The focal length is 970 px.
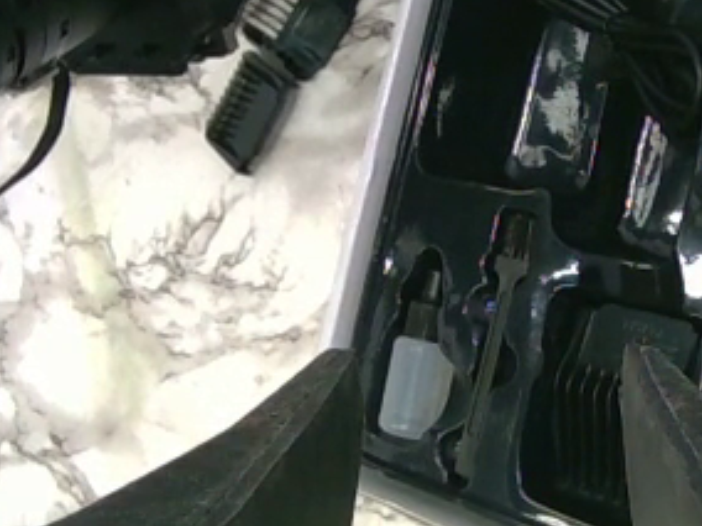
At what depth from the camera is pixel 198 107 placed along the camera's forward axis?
1.665 feet

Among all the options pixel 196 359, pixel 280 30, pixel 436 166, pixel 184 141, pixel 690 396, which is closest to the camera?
pixel 690 396

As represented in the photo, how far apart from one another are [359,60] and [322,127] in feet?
0.112

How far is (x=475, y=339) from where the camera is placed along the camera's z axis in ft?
0.966

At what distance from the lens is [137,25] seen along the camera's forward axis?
1.084 ft

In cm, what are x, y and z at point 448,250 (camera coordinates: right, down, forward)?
(3.1, -0.4, 30.7)

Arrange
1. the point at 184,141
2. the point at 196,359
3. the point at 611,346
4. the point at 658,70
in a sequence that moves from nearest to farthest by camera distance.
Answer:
the point at 611,346
the point at 658,70
the point at 196,359
the point at 184,141

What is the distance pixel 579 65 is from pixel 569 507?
145 millimetres

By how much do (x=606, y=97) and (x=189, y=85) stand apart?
0.274 meters

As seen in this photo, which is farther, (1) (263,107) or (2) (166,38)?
(1) (263,107)

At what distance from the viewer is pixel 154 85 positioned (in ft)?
1.770

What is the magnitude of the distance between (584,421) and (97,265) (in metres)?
0.350

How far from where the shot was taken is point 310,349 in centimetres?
42.3

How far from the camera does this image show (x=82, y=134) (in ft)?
1.913

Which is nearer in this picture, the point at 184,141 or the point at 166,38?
the point at 166,38

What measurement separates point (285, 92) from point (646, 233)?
0.218 meters

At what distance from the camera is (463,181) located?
309 mm

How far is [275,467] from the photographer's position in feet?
0.324

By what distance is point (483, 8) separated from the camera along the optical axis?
1.065 feet

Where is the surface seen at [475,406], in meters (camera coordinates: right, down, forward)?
(0.038, 0.043, 0.290)

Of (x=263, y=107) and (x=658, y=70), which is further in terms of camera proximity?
(x=263, y=107)

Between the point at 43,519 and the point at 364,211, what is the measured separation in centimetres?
31.8

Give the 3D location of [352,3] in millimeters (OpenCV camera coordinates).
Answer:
(1, -115, 433)
